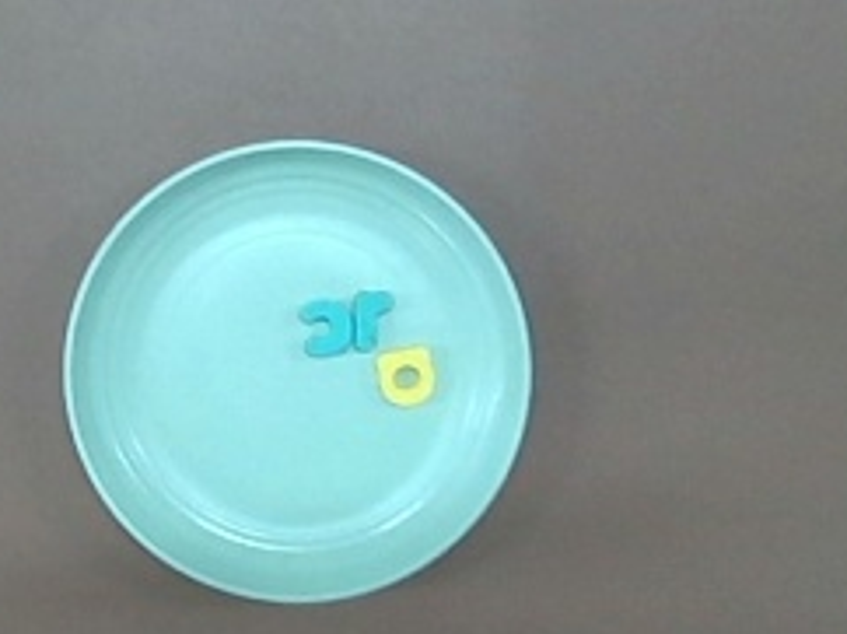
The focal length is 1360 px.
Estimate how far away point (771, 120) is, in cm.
58.7
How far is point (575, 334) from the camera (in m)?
0.600
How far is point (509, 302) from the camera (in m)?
0.574
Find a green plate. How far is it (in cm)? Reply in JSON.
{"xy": [211, 513], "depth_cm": 60.3}
